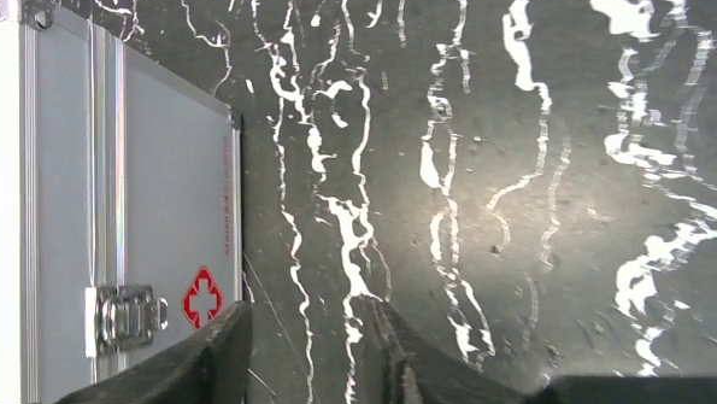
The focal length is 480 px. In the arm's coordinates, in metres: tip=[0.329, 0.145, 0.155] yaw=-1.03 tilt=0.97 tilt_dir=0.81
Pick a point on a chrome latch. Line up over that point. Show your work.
Chrome latch: pixel (123, 315)
Going straight down, the gripper lands at: (399, 293)
Offset right in the picture ≈ -0.091 m
Offset up in the picture ≈ -0.005 m
Picture right, in the arm's axes = (cos(yaw), sin(yaw)) = (cos(-1.03), sin(-1.03)) = (0.515, -0.857)
Picture up, in the arm's axes = (-sin(yaw), cos(yaw)) = (0.857, 0.515)
Move = offset right · picture right + offset up · picture up = -0.091 · (0.515, -0.857) + (-0.005) · (0.857, 0.515) = (-0.051, 0.075) m
Goal = tip + move = (0.329, 0.145) + (-0.051, 0.075) = (0.278, 0.220) m
Length of the move = √((-0.051)² + 0.075²) = 0.091 m
Already lined up (within 0.02 m)? 0.091 ≥ 0.02, so no
